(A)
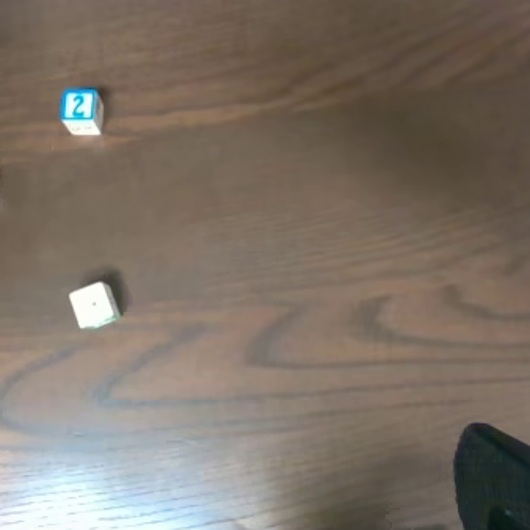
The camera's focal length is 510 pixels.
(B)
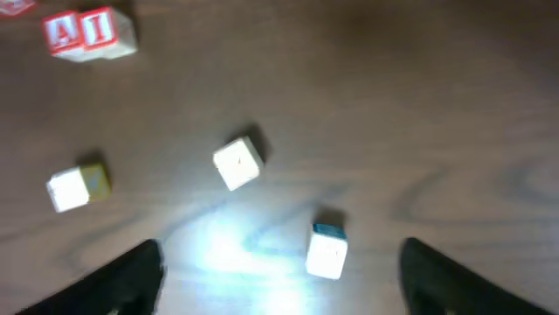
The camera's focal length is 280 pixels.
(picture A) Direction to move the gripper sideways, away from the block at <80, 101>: right.
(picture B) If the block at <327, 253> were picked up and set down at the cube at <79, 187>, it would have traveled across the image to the left.
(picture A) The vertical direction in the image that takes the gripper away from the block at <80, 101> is down.
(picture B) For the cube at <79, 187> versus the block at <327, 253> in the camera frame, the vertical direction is up.
